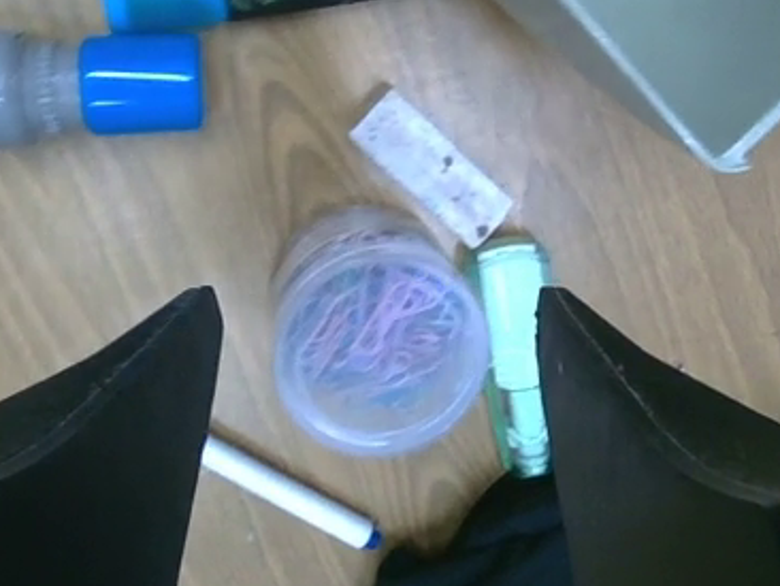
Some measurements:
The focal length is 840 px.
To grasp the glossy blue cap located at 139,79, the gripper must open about 32 millimeters.
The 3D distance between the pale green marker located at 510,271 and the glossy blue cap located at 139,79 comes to 125 millimeters.
